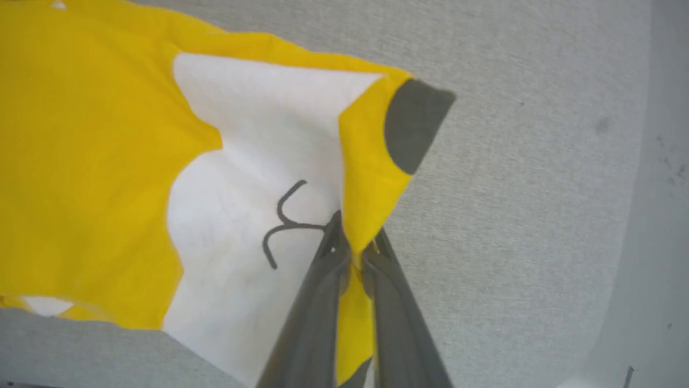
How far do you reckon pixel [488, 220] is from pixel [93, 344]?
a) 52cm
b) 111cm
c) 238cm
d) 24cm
d) 24cm

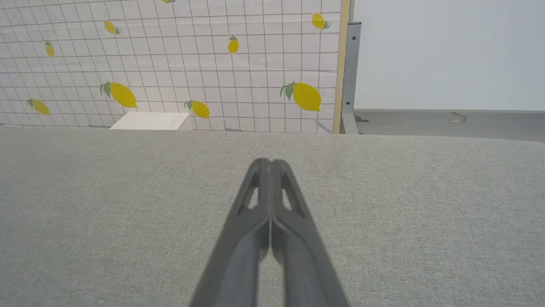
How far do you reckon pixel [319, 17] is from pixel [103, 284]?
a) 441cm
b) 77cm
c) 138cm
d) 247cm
b) 77cm

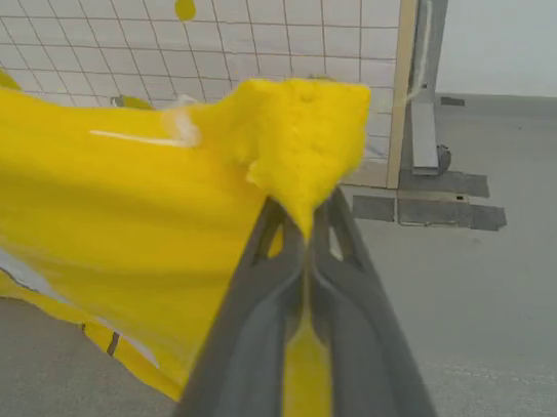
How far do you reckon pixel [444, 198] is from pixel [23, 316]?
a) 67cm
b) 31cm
a) 67cm

